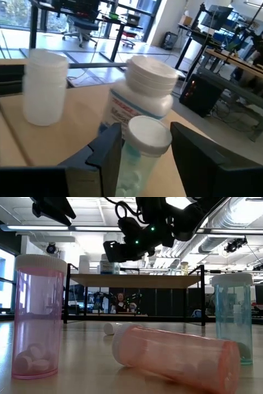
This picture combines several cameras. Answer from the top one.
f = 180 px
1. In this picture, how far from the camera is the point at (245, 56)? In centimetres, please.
293.4
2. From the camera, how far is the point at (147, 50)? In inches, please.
188.9
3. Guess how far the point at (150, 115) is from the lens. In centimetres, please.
13.2
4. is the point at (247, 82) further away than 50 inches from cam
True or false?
true
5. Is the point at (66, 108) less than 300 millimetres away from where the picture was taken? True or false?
true
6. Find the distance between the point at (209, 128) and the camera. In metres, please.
2.364
